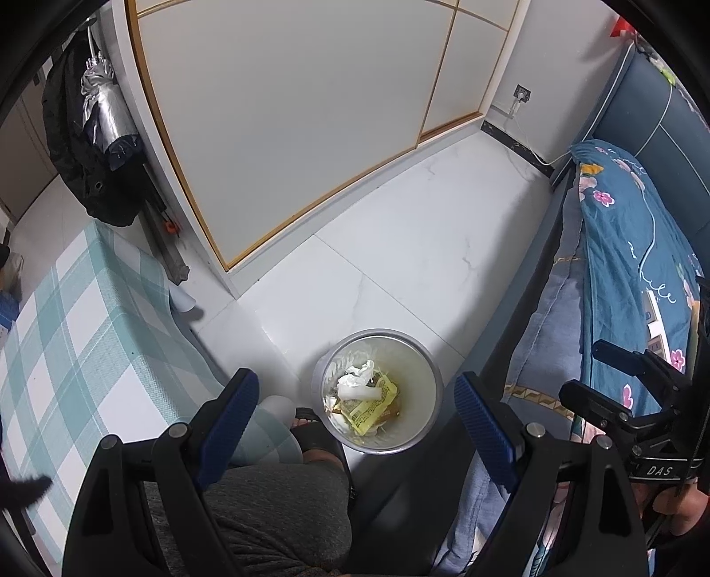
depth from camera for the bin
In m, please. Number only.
0.451

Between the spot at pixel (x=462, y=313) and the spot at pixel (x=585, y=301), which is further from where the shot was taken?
spot at pixel (x=462, y=313)

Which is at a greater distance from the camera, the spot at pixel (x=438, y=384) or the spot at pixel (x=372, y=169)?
spot at pixel (x=372, y=169)

